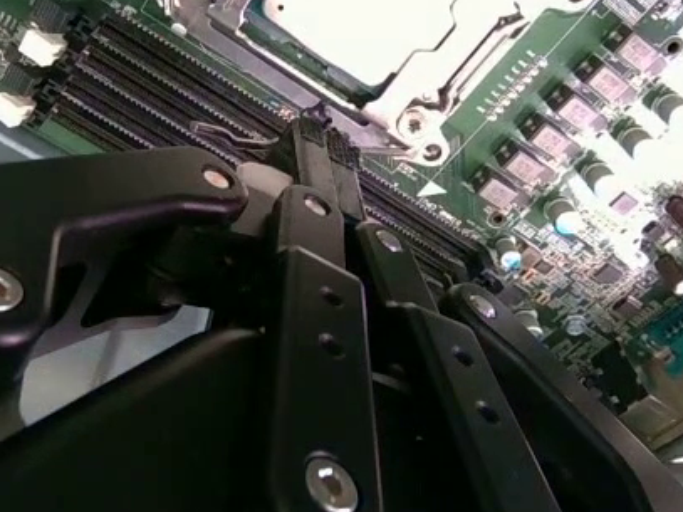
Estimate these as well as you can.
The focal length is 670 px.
Input: Which is nearest the camera out of the spot at pixel x=5, y=393 and the cpu cover near x=517, y=7?
[a] the spot at pixel x=5, y=393
[b] the cpu cover near x=517, y=7
Output: a
Input: Which is nearest the camera out of the spot at pixel x=338, y=84 and the spot at pixel x=417, y=284?
[a] the spot at pixel x=417, y=284
[b] the spot at pixel x=338, y=84
Output: a
Input: Which is nearest the camera out of the spot at pixel x=487, y=245 and the spot at pixel x=551, y=86?
[a] the spot at pixel x=487, y=245
[b] the spot at pixel x=551, y=86
Output: b
